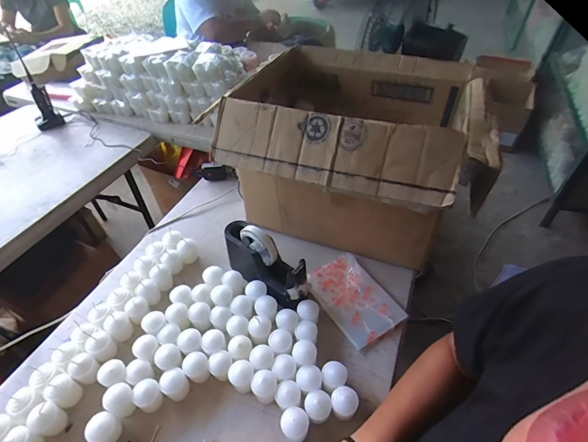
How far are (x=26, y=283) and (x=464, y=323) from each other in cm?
165.4

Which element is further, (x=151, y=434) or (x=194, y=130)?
(x=194, y=130)

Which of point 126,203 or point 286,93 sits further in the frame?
point 126,203

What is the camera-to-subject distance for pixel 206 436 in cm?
49.7

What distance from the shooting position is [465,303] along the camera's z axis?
4.675 ft

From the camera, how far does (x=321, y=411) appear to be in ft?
1.580

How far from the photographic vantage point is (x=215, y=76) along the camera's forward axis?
1.066 meters

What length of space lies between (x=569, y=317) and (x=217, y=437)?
476mm

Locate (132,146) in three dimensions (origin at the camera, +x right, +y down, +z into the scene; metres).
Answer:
(-0.515, -0.235, 1.070)

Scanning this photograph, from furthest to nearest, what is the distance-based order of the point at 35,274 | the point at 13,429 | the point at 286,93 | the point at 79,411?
the point at 35,274 > the point at 286,93 > the point at 79,411 > the point at 13,429

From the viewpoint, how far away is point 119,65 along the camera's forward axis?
1123 mm

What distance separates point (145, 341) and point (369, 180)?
44.5 centimetres

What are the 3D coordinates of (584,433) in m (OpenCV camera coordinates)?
(0.060, 0.044, 0.070)

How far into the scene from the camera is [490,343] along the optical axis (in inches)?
11.70

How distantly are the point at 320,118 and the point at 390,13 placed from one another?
0.641m

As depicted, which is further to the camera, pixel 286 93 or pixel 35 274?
pixel 35 274

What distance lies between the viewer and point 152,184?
1782 mm

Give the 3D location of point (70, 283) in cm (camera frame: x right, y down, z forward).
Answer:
(-77.4, 21.8, 116.6)

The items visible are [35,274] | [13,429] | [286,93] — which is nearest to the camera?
[13,429]

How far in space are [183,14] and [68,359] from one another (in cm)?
167.0

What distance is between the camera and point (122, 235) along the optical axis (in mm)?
1829

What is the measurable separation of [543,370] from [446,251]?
1.671 meters

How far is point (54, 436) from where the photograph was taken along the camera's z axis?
496mm
